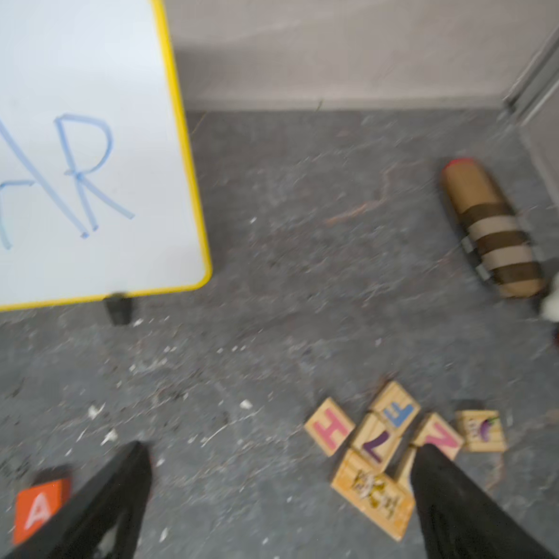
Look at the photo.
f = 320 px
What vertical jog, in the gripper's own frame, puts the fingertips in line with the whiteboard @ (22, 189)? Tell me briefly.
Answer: Approximately 3.9 cm up.
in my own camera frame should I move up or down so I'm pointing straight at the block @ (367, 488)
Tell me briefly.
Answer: Should be down.
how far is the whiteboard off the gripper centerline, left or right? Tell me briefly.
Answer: That's 18.0 cm to the left.
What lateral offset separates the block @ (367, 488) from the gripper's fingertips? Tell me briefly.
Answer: Roughly 6.1 cm to the right for the block @ (367, 488).
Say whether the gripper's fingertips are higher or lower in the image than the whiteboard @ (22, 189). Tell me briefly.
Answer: In the image, the gripper's fingertips appear lower than the whiteboard @ (22, 189).
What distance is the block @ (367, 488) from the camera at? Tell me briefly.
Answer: It's roughly 24.6 cm from the lens.
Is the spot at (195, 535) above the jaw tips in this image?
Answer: No.
